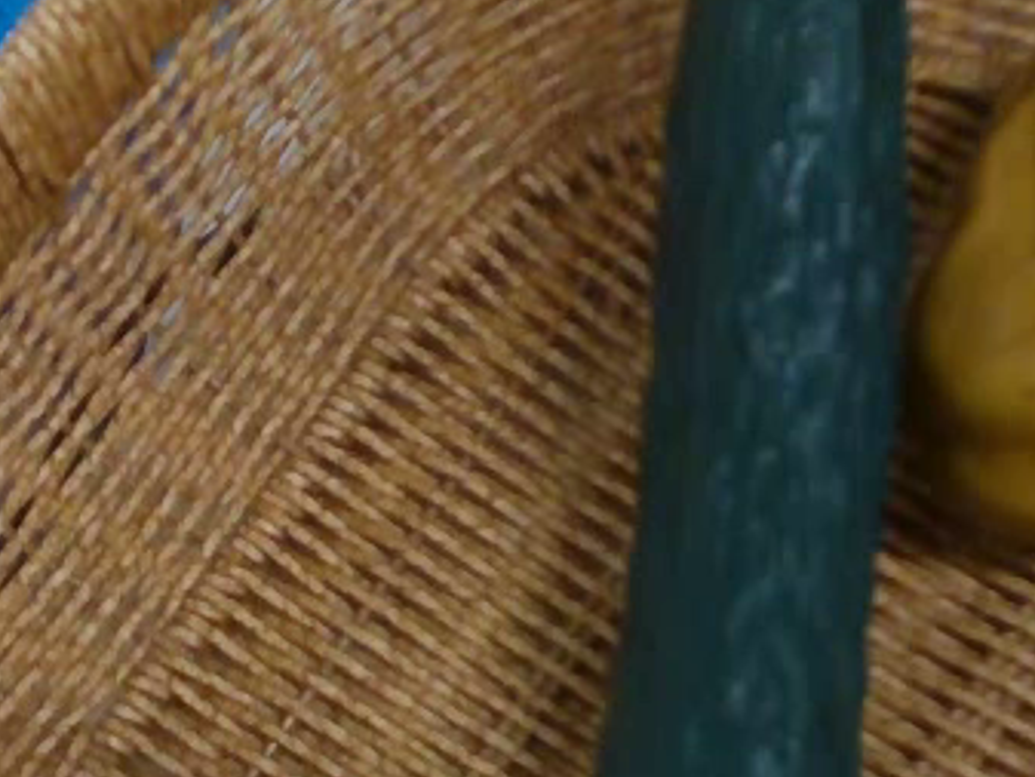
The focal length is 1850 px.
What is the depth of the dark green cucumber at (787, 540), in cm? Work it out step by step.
Real span ≈ 3.3 cm
Edge pixels: (636, 527), (877, 549)
Apparent span = √((877 − 636)² + (549 − 527)²) = 242 px
Distance from the camera = focal length × real span ÷ apparent span = 1850 × 3.3 ÷ 242 = 25.2 cm
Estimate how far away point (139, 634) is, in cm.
31.5
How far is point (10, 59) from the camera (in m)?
0.274
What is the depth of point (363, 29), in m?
0.318
